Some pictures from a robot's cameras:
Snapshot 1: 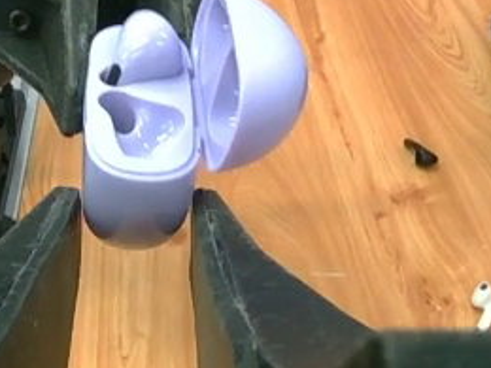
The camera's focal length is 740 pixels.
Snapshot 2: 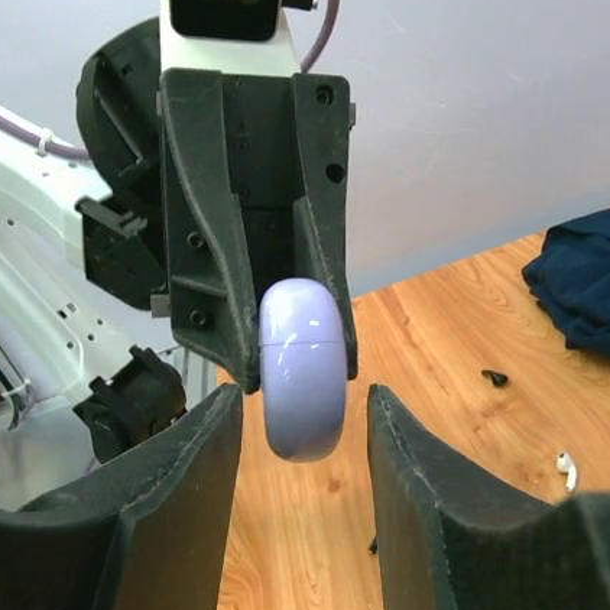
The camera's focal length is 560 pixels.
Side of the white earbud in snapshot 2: right.
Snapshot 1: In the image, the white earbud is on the left.
